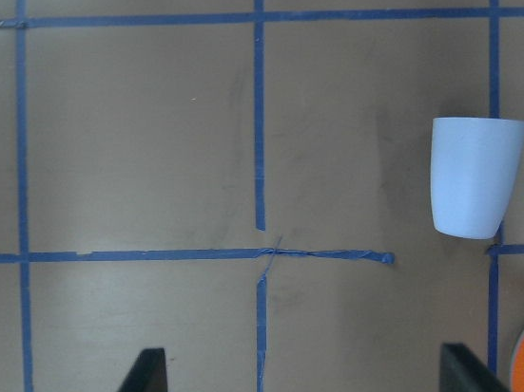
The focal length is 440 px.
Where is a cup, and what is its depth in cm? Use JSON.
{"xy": [475, 159], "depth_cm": 38.4}
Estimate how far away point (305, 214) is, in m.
0.449
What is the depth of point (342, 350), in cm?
45.2
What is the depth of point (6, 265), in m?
0.453
